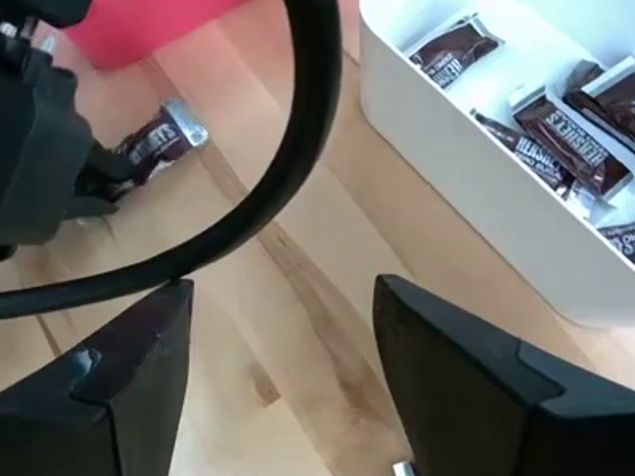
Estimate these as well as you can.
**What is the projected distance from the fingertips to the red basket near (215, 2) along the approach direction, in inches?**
The approach-axis offset between the TCP and the red basket near (215, 2) is 9.5 in.

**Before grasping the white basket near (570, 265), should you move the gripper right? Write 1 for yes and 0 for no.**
1

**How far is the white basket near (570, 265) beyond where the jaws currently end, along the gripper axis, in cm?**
In the pointing direction, the distance still to close between the jaws and the white basket near (570, 265) is 9.5 cm.

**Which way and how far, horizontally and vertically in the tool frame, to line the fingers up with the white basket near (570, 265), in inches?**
To line the gripper up with the white basket near (570, 265) in its own frame, it should move 4.8 in right and 1.5 in down.

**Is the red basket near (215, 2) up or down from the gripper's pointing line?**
For pointing at the red basket near (215, 2), the required vertical shift in the end effector's frame is up.

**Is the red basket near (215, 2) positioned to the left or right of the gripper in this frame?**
Horizontally, the red basket near (215, 2) is offset from the gripper to the left.

